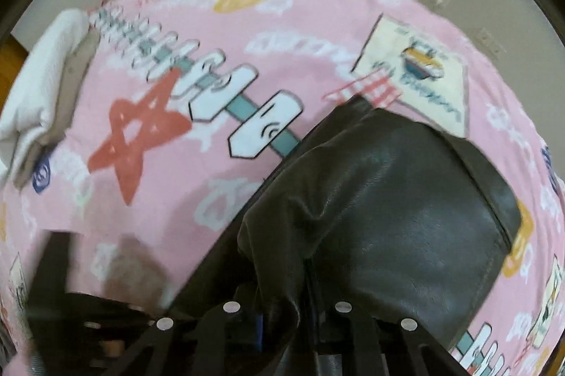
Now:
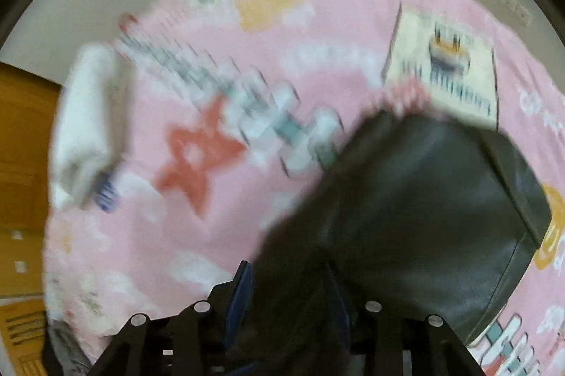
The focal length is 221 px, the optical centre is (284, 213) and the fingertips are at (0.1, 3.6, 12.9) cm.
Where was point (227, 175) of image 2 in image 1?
[165, 155]
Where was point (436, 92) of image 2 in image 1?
[406, 95]
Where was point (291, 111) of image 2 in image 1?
[249, 92]
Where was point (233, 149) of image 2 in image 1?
[177, 127]
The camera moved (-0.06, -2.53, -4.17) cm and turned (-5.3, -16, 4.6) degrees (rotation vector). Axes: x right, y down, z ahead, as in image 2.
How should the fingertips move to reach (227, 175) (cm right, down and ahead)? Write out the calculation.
In image 1: (165, 155)
Lens distortion: too large to triangulate
Estimated depth ~ 25.5 cm
Right of the camera ~ -6.8 cm
Down from the camera ~ -4.5 cm
Offset = (right, down, depth) - fingertips = (-6.8, -4.5, 25.5) - (0.1, 3.6, 12.9) = (-6.9, -8.1, 12.6) cm
Would the fingertips close on that exact spot? no
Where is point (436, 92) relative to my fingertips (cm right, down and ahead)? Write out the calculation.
In image 1: (406, 95)
Lens distortion: noticeable, but triangulation still works here
Without the rotation = (406, 95) rotated by (5.3, 16, -4.6) degrees = (502, 19)
Parallax in y = 19 - 92 = -73 px
Pixels from centre = 19 - 213 = -194 px
Depth = (focal length * move down - pixels from centre * move ahead) / parallax = (221 * (-2.53) - (-194) * (-4.17)) / (-73) = (-559.13 - 808.98) / (-73) = -1368.11 / (-73) = 18.7 cm
Right of the camera ~ 18.5 cm
Down from the camera ~ -14.6 cm
Offset = (right, down, depth) - fingertips = (18.5, -14.6, 18.7) - (0.1, 3.6, 12.9) = (18.4, -18.2, 5.8) cm
Would the fingertips close on that exact spot? no
